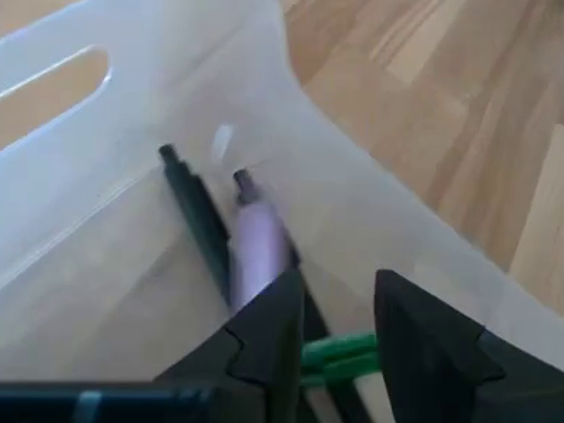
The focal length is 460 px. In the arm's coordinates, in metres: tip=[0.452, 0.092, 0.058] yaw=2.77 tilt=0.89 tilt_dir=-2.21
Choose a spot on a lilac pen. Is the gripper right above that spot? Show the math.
Lilac pen: at (259, 269)
Going straight down, the gripper lands at: (271, 354)
Offset right in the picture: about -0.009 m
Offset up in the picture: about 0.026 m
Picture right, in the arm's axes = (cos(yaw), sin(yaw)) = (cos(2.77), sin(2.77)) = (-0.932, 0.363)
Picture up, in the arm's axes = (-sin(yaw), cos(yaw)) = (-0.363, -0.932)
Move = offset right * picture right + offset up * picture up = -0.009 * (-0.932, 0.363) + 0.026 * (-0.363, -0.932) = (-0.001, -0.027) m
Target = tip + move = (0.452, 0.092) + (-0.001, -0.027) = (0.451, 0.065) m
Length of the move = sqrt((-0.001)^2 + (-0.027)^2) = 0.027 m
Lined up (within 0.02 m)? 0.027 >= 0.02, so no
